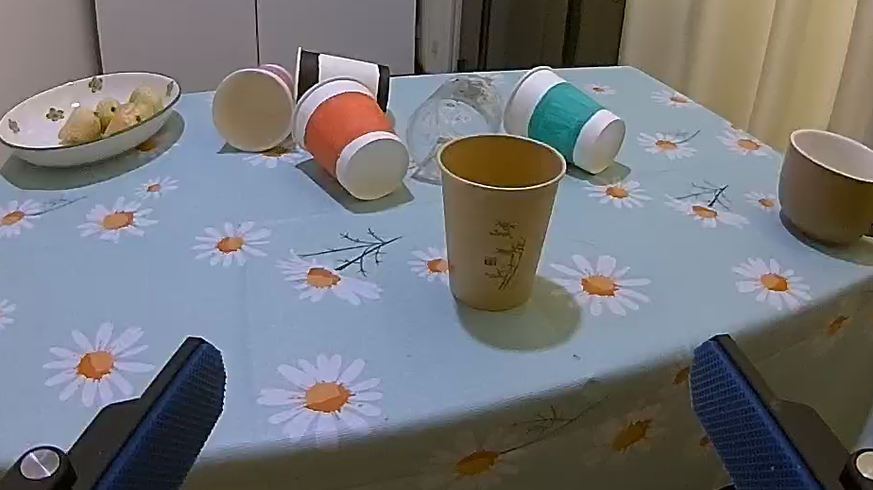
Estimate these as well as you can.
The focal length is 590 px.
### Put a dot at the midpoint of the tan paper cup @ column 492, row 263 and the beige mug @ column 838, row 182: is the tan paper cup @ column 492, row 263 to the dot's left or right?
Left.

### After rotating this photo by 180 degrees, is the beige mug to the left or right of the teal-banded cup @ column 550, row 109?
Left.

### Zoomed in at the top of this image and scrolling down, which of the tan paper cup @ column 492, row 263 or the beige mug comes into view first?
The beige mug.

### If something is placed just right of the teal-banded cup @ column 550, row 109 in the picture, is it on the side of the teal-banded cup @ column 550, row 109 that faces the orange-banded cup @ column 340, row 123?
No.

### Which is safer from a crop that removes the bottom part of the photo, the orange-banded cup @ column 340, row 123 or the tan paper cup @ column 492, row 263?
The orange-banded cup.

